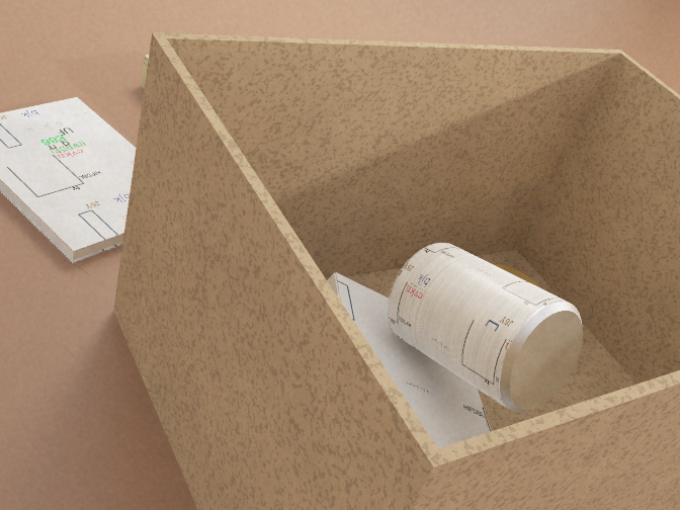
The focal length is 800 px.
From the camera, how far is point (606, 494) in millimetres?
411

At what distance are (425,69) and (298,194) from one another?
0.13m

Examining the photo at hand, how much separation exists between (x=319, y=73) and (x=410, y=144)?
0.376ft

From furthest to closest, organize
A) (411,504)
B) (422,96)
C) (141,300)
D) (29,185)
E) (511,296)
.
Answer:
(29,185)
(422,96)
(141,300)
(511,296)
(411,504)

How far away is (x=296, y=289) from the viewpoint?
0.34m

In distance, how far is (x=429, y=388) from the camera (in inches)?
20.81

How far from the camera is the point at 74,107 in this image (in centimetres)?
74.6

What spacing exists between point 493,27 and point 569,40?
0.482 ft

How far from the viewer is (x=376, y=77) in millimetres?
546

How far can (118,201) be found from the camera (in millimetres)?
662

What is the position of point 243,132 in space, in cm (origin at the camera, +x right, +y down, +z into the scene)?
(-6.2, -8.0, 52.4)

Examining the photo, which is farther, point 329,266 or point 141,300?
point 329,266

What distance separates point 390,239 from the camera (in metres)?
0.68

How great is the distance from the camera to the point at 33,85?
778 mm

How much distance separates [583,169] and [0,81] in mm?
544

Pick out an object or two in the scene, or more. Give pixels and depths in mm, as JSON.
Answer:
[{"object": "book", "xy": [56, 171], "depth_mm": 670}, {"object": "can", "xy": [486, 325], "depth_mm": 467}]

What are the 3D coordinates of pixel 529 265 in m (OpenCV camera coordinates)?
(0.184, 0.010, 0.771)
